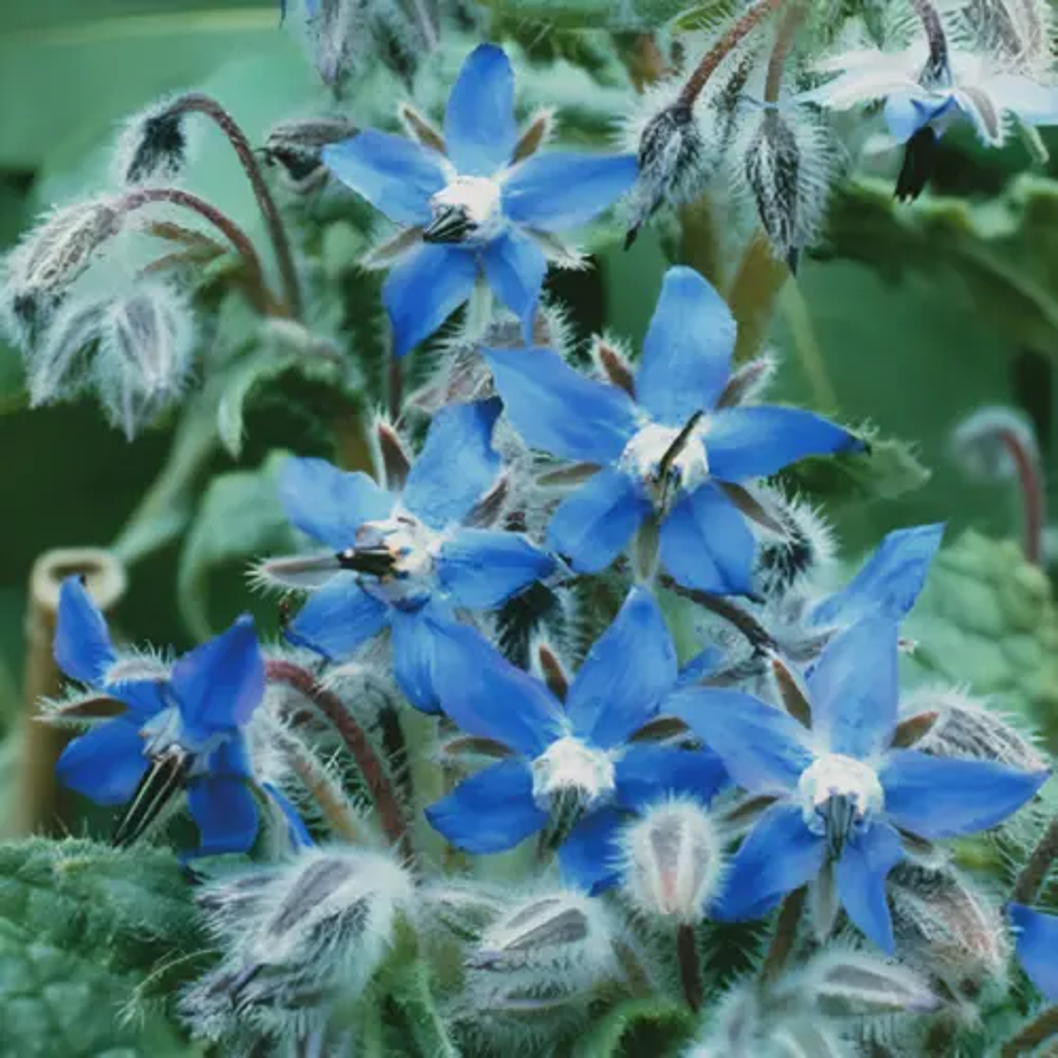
**Could you work out the distance between the pale blue petal at (953, 792) and the hairy stem at (259, 191)? Roughly is fine.**
8 cm

**To pick up the blue borage flower at (841, 783), how wide is it across? Roughly is fine.**
2 cm

**Looking at this picture, how long is the blue petal at (623, 673)? Roughly is fine.**
1 cm

**Distance of the pale blue petal at (953, 792) from the lens? Roughly is fine.**
19 cm

**What depth does the camera see the hairy stem at (259, 191) at? Roughly is fine.**
24 cm

